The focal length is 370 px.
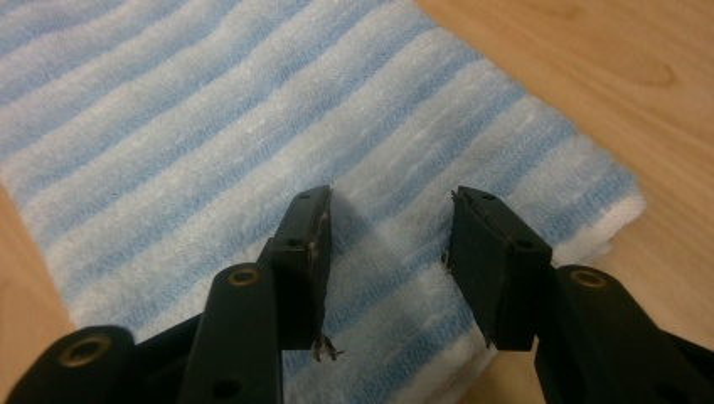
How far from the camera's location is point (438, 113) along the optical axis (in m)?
0.116

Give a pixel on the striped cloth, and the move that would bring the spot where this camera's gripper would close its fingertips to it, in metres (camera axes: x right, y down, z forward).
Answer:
(209,142), offset (-0.057, -0.026, 0.008)

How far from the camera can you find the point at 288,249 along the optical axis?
0.238 feet

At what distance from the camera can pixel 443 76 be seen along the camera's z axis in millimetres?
122

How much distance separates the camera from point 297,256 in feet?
0.238

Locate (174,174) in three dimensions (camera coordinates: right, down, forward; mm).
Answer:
(-57, -9, 115)

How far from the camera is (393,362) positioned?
0.291 ft

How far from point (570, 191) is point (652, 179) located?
0.150ft

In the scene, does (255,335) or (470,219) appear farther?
(470,219)

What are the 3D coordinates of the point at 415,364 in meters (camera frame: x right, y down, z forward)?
(0.014, 0.039, 0.088)

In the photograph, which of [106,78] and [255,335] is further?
[106,78]

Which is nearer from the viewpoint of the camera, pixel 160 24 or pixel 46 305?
pixel 46 305

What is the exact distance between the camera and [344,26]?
13.4cm

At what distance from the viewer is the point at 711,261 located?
11.0 centimetres

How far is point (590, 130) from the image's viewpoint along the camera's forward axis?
0.127 metres

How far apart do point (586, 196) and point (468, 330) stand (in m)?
0.048

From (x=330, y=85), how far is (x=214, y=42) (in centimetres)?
5.3

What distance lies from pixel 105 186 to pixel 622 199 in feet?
0.538
